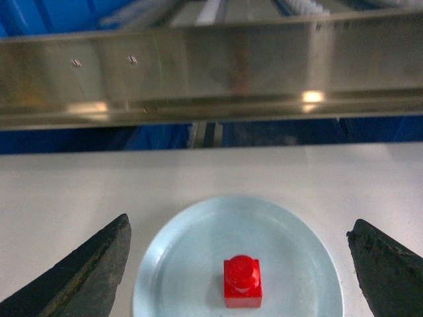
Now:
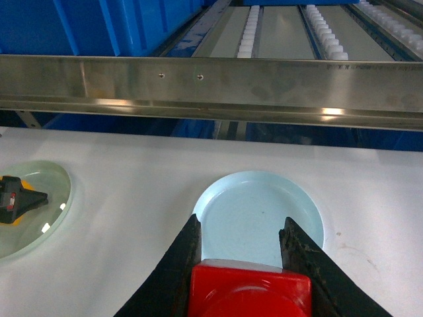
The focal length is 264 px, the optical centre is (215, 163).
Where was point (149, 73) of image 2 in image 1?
[57, 62]
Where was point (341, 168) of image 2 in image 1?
[344, 173]
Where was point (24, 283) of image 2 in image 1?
out of view
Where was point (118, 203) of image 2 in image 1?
[36, 255]
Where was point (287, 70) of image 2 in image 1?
[258, 38]
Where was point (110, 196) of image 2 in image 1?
[25, 245]
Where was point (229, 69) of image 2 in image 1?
[172, 44]
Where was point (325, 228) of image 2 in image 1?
[336, 265]
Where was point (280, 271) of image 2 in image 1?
on the gripper
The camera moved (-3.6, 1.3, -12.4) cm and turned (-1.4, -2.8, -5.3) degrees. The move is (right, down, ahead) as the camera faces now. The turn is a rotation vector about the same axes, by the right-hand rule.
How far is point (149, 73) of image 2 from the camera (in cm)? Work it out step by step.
In image 1: (57, 62)
Lens distortion: small
Corrected for the turn = (57, 62) rotated by (1.4, 2.8, 5.3) degrees = (83, 44)
Disparity in x = 83 − 149 = -66 px
Pixels from centre = 83 − 215 = -132 px
Depth = (focal length × move right − pixels from centre × move ahead) ÷ disparity = (264 × (-3.6) − (-132) × (-12.4)) ÷ (-66) = (-950.4 − 1636.8) ÷ (-66) = -2587.2 ÷ (-66) = 39.2 cm
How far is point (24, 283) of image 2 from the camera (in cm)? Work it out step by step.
In image 1: out of view, so can't triangulate
Depth ≈ 35.4 cm
